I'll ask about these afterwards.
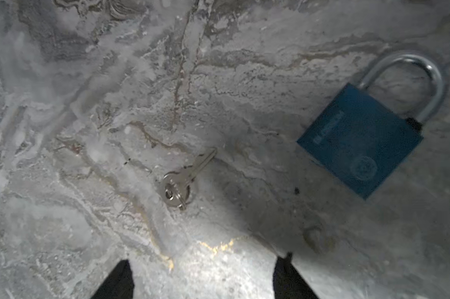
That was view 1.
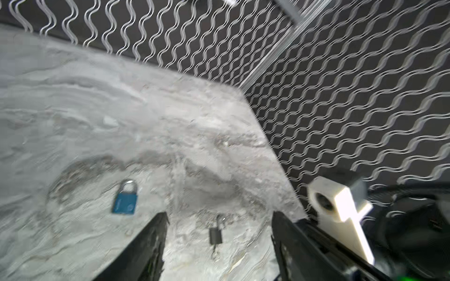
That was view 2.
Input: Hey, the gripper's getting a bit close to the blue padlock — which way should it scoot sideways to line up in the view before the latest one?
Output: right
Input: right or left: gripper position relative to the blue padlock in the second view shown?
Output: right
